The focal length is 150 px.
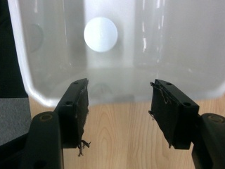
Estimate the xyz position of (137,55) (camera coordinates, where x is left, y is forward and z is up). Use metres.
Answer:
(-0.039, 0.244, 0.045)

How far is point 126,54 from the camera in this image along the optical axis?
0.789 ft

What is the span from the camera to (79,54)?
0.760 feet

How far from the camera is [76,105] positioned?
0.075 meters

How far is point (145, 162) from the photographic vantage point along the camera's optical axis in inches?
11.94

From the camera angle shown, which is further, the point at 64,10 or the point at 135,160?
the point at 135,160

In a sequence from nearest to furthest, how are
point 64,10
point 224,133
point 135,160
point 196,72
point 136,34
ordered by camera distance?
point 224,133 < point 196,72 < point 64,10 < point 136,34 < point 135,160

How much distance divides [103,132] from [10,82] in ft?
0.640

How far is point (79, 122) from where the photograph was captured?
0.079m

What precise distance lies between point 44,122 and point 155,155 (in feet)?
0.948

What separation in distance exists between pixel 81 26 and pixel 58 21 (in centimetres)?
3.2

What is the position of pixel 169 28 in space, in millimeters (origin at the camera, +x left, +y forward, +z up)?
(-84, 230, 83)

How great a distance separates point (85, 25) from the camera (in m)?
0.221

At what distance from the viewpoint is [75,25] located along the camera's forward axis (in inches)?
8.66

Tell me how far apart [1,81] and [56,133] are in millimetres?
276

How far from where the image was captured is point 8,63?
256mm

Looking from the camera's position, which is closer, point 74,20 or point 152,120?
point 74,20

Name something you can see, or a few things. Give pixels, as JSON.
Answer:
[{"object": "round white cap", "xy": [100, 34]}]
